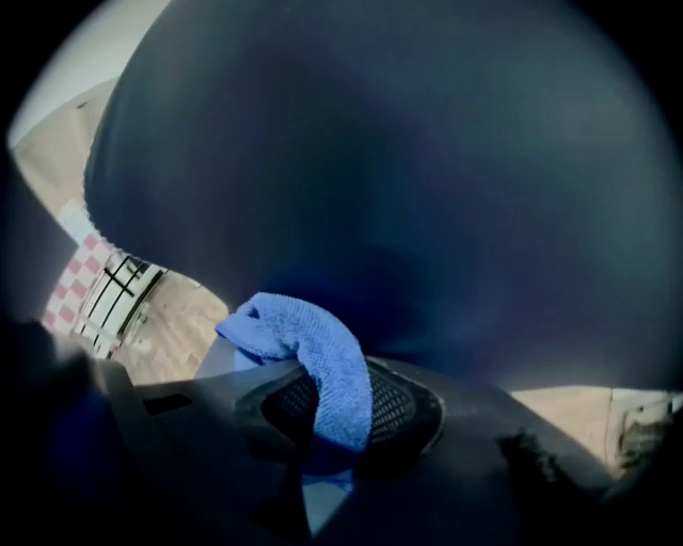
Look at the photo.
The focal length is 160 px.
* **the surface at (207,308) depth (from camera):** 80.6 centimetres
